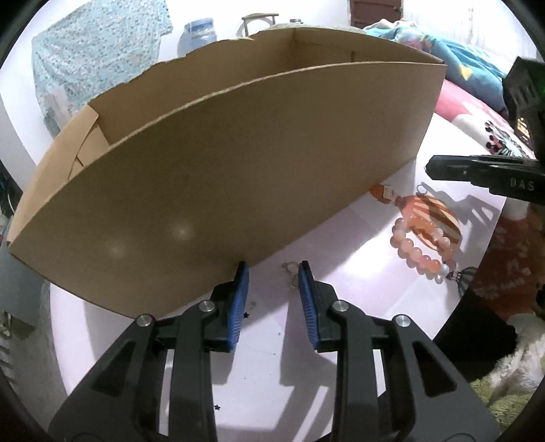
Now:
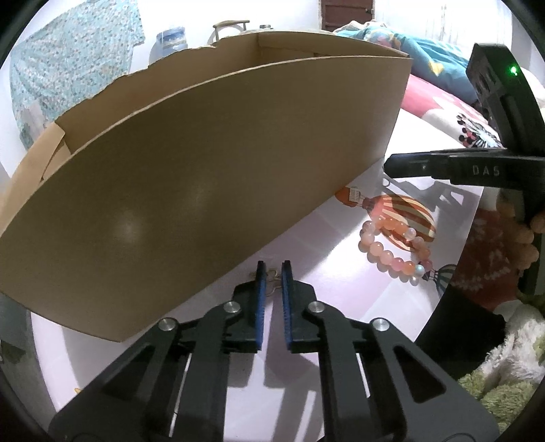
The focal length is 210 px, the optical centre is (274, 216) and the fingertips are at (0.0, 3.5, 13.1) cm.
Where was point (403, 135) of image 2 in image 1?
[434, 139]
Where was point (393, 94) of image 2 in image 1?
[427, 99]
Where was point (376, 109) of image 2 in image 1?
[411, 114]
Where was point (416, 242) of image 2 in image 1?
[442, 242]
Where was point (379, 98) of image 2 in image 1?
[415, 103]
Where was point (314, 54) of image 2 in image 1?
[350, 55]
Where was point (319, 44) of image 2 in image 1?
[352, 42]
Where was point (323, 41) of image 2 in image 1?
[356, 41]
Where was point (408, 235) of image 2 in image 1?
[436, 235]
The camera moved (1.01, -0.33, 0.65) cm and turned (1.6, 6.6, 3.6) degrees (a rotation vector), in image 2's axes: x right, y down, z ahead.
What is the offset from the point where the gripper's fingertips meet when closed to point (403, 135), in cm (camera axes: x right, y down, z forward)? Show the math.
Same point in image 1: (434, 139)
Lens distortion: too large to triangulate
Estimated depth ~ 21.2 cm
Right of the camera ~ 16.2 cm
Down from the camera ~ -10.1 cm
Offset = (right, down, depth) - fingertips = (16.2, -10.1, 21.2) - (0.0, 3.5, 13.1) = (16.2, -13.6, 8.1) cm
Between the fingers? no
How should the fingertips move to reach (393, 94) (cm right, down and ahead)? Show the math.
Same point in image 1: (427, 99)
Lens distortion: too large to triangulate
Estimated depth ~ 12.1 cm
Right of the camera ~ 9.1 cm
Down from the camera ~ -9.4 cm
Offset = (right, down, depth) - fingertips = (9.1, -9.4, 12.1) - (0.0, 3.5, 13.1) = (9.1, -12.9, -1.0) cm
Between the fingers? no
